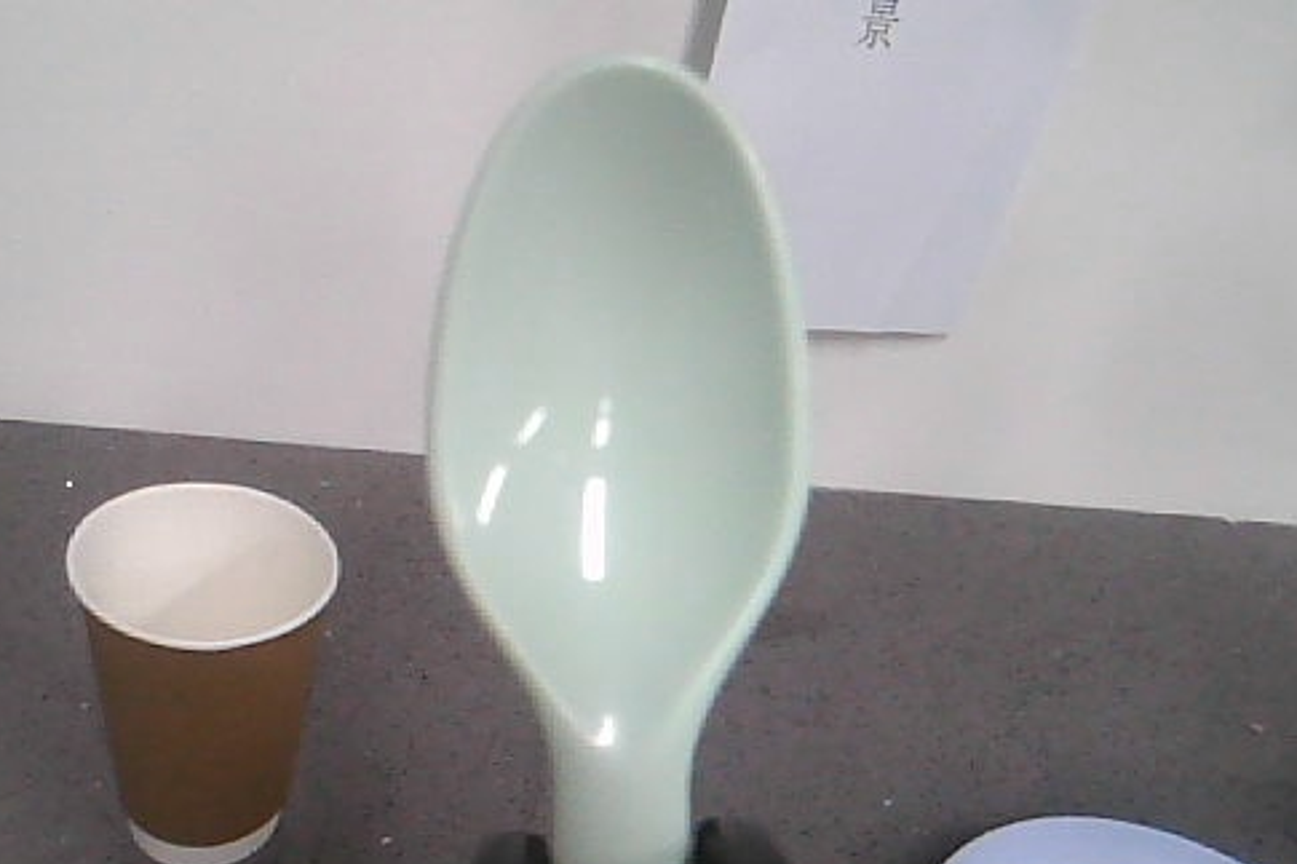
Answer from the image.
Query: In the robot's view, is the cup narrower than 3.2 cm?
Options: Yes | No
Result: No
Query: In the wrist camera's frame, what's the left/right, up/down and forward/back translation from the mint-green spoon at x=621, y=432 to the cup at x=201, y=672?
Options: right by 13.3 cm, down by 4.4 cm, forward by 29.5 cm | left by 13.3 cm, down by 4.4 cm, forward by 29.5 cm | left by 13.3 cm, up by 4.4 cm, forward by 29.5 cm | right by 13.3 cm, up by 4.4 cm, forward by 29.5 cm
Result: left by 13.3 cm, down by 4.4 cm, forward by 29.5 cm
